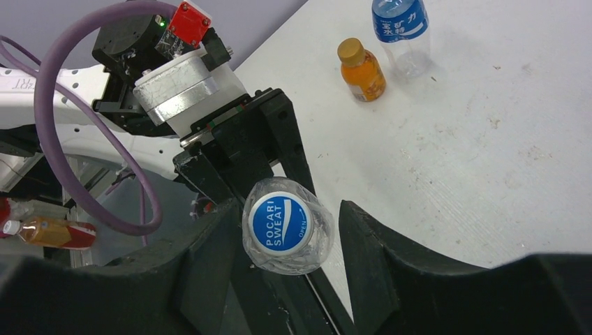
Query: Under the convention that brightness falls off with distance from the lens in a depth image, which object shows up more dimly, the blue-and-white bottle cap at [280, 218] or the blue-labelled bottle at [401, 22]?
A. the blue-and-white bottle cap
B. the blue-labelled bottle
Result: B
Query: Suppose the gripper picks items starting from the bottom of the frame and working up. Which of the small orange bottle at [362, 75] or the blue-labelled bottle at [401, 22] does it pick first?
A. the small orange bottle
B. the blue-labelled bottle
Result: A
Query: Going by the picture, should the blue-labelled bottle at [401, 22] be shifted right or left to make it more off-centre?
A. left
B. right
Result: B
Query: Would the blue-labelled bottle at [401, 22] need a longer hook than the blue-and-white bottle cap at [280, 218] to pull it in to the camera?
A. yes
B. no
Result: A
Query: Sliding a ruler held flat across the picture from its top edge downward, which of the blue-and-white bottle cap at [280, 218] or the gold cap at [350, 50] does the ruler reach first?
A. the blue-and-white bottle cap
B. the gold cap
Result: B
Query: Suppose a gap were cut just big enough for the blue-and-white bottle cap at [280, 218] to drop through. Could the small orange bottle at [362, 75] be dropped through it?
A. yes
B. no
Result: B
